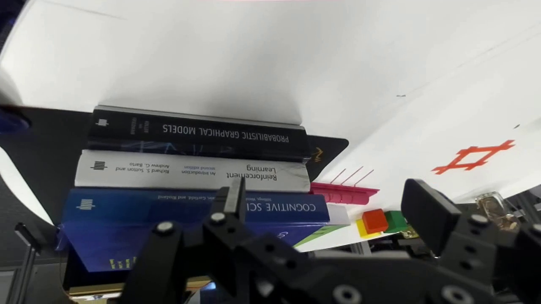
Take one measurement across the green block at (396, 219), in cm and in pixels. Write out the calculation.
Real size ≈ 5.8 cm
Edge pixels: (396, 210), (396, 232)
Size in pixels = 232 − 210 = 22 px
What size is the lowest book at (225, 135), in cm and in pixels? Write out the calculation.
Real size ≈ 23.6 cm
Edge pixels: (90, 127), (307, 141)
Size in pixels = √((307 − 90)² + (141 − 127)²) = 217 px
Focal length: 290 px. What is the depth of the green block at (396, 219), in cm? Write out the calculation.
Distance = focal length × real size / size in pixels = 290 × 5.8 / 22 = 76.5 cm
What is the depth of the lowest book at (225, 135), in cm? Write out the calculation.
Distance = focal length × real size / size in pixels = 290 × 23.6 / 217 = 31.5 cm
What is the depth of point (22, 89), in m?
0.26
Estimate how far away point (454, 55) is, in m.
0.31
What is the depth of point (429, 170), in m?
0.59
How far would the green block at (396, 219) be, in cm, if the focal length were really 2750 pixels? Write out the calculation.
Distance = focal length × real size / size in pixels = 2750 × 5.8 / 22 = 725.0 cm
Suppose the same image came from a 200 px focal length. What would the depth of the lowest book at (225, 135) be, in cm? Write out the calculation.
Distance = focal length × real size / size in pixels = 200 × 23.6 / 217 = 21.8 cm
